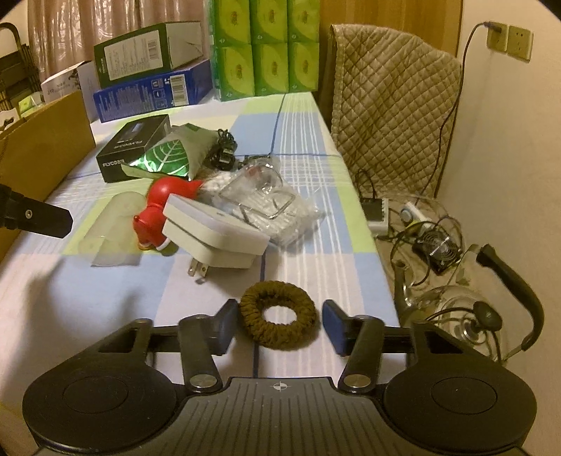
1. Is the black box marked FLYCO located at <135, 151> more distant from the camera than 500 millimeters? Answer yes or no.
No.
2. how much behind the white plug adapter located at <214, 235> is the frosted plastic cup located at <112, 228>
Measure in mm. Roughly is fine.
Approx. 89 millimeters.
3. Depth to the bench located at <315, 253>, please. Measure in mm. Roughly is fine.
Approx. 209 millimeters.
4. At what distance from the camera does the spot at <200, 284> appear in mm? Roughly is fine.
Approx. 189 millimeters.
